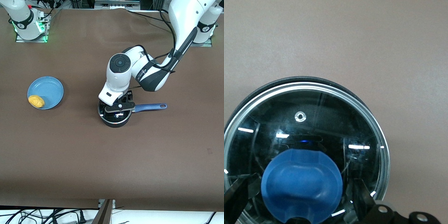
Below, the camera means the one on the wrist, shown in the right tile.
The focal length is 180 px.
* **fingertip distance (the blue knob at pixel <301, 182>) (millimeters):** 38
